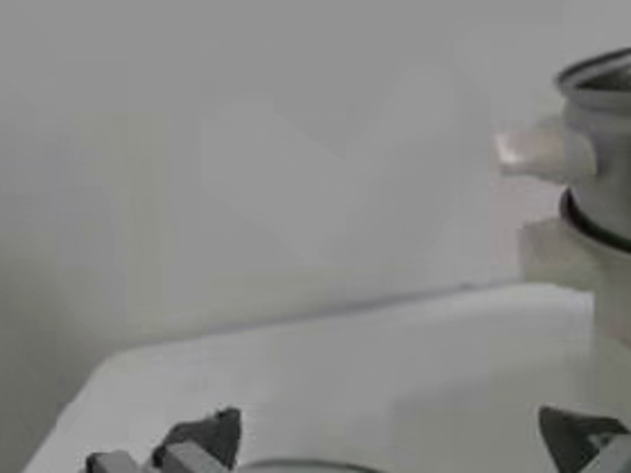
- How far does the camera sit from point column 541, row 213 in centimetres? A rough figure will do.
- 69 cm
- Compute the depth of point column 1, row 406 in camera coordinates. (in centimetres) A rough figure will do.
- 78 cm
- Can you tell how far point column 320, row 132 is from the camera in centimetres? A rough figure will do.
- 68 cm
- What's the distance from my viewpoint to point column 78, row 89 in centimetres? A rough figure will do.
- 69 cm
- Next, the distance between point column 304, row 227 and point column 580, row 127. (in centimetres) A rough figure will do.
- 39 cm
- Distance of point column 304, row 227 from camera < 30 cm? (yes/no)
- no
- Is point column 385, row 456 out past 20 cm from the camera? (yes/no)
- yes
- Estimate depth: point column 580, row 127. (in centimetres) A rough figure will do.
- 34 cm
